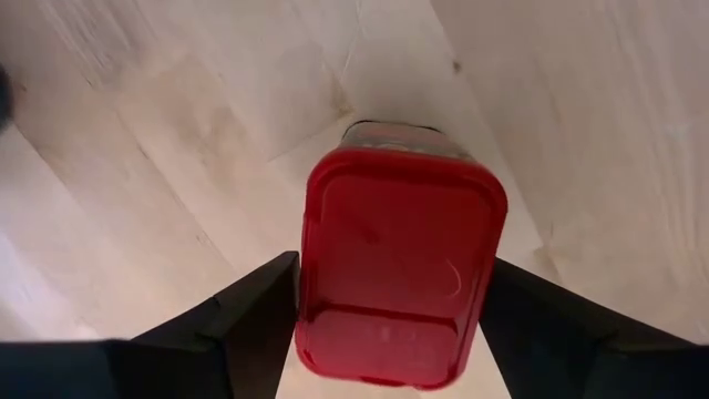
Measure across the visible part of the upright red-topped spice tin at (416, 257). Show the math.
Actual span ≈ 4.7 cm
Opposite edges: (302, 241), (492, 268)
Span in pixels = √((492 − 302)² + (268 − 241)²) = 192 px
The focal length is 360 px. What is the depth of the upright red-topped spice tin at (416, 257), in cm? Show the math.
Depth = focal length × actual span / span in pixels = 360 × 4.7 / 192 = 8.8 cm
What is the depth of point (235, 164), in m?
0.17
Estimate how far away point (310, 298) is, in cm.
9.2
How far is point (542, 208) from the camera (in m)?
0.16
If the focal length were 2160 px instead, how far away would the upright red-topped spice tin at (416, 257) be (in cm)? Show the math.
Depth = focal length × actual span / span in pixels = 2160 × 4.7 / 192 = 52.9 cm
